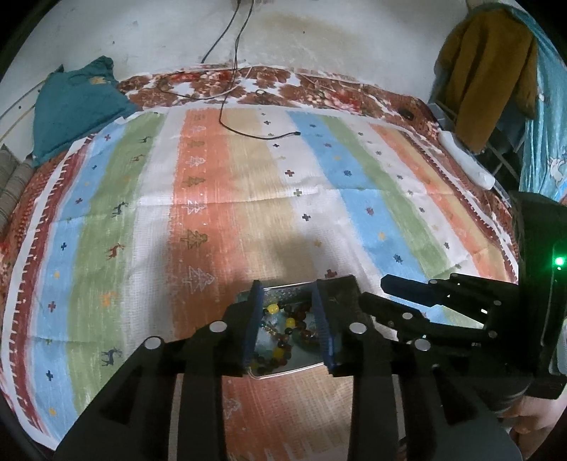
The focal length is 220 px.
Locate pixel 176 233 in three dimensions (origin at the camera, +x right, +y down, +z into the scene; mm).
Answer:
(-169, 0, 303)

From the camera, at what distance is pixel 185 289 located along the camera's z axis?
10.02 inches

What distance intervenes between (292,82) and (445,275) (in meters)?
0.89

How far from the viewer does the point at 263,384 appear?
0.21m

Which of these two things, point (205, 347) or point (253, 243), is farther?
point (253, 243)

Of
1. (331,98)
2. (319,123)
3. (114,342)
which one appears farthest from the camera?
(331,98)

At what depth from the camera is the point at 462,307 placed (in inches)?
4.80

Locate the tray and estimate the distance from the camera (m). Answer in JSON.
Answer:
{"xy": [279, 288], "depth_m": 0.235}

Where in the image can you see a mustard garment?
(489, 71)

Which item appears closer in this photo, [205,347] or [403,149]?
[205,347]

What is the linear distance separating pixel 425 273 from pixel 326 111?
2.133 ft

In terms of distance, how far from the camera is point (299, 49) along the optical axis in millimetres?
739

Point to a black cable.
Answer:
(237,132)

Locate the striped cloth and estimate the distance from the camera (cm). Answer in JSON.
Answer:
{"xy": [247, 199], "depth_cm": 37.9}

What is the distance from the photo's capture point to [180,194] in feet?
1.15

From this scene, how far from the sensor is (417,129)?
875mm

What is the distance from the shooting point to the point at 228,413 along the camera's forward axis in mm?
175

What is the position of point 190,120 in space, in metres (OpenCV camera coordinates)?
(-0.271, -0.318, 0.505)

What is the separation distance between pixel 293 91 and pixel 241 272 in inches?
30.58

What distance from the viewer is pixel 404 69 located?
2.779ft

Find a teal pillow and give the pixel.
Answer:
(74, 103)

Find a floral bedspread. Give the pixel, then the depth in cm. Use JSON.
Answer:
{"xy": [319, 89], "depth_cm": 79.0}

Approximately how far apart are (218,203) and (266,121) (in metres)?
0.35
